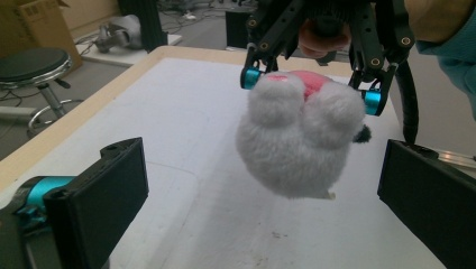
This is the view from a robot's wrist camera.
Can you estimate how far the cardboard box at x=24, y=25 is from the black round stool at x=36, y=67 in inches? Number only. 37.5
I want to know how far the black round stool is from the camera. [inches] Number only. 39.8
